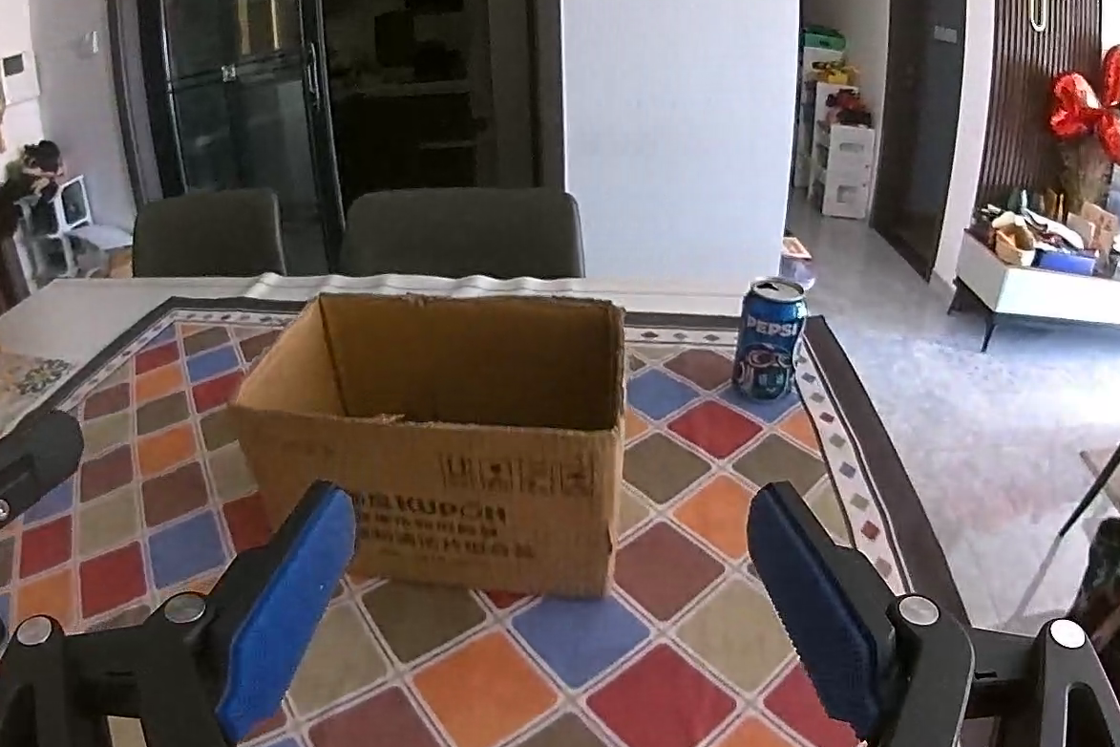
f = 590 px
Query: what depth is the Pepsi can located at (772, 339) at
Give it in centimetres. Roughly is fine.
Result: 51
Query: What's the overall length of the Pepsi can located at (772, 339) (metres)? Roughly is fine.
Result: 0.12
